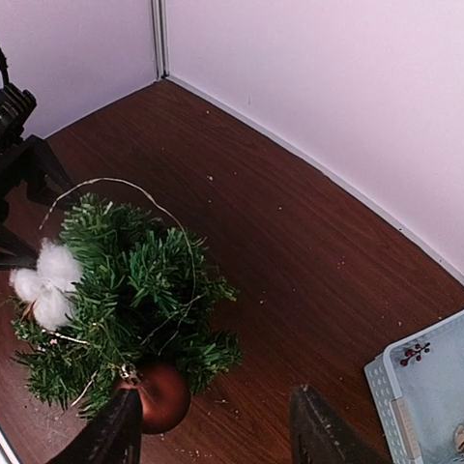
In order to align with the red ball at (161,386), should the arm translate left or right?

left

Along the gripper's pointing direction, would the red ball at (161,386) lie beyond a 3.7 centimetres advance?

Yes.

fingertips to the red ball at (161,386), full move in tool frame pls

Left: 3.0 centimetres / down: 6.3 centimetres / forward: 5.9 centimetres.

